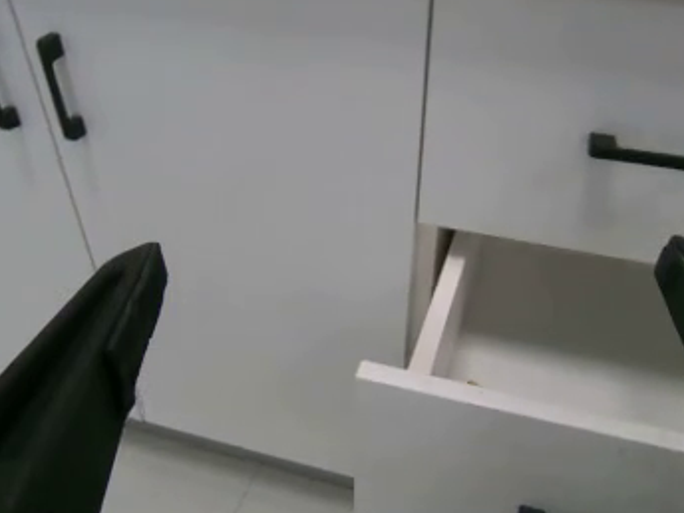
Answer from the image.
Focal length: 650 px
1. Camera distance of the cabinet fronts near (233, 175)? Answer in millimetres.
Approx. 639 mm.
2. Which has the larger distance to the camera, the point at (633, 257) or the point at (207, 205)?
The point at (207, 205).
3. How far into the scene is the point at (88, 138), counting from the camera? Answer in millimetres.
Approx. 669 mm.
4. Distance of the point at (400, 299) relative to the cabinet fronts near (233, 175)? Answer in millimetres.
Approx. 206 mm.
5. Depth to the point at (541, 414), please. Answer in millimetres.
Approx. 428 mm.
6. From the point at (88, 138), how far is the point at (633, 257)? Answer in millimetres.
Approx. 534 mm.
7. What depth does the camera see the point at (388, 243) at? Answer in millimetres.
Approx. 631 mm.
